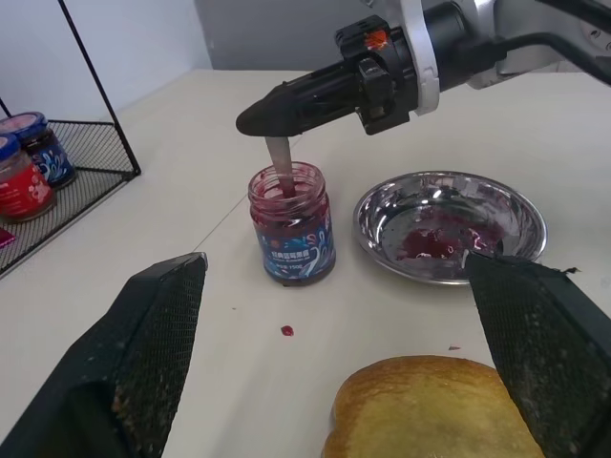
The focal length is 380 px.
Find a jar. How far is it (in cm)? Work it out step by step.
Pixel: (293, 231)
Edges: (256, 232), (331, 217)
Apparent size = sqrt((331 - 256)^2 + (232 - 217)^2) = 76 px
Actual size: about 5.4 cm
Distance from the camera = focal length * actual size / apparent size = 380 * 5.4 / 76 = 27.0 cm
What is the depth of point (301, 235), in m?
0.260
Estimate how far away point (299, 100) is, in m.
0.220
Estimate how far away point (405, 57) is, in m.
0.206
